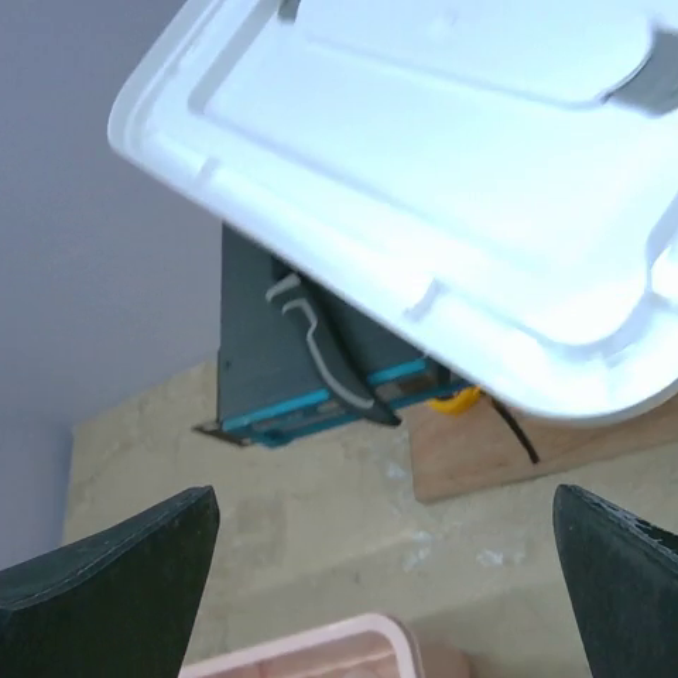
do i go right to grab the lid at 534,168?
Yes
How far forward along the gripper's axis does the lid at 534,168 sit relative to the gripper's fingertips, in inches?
Roughly 3.5 in
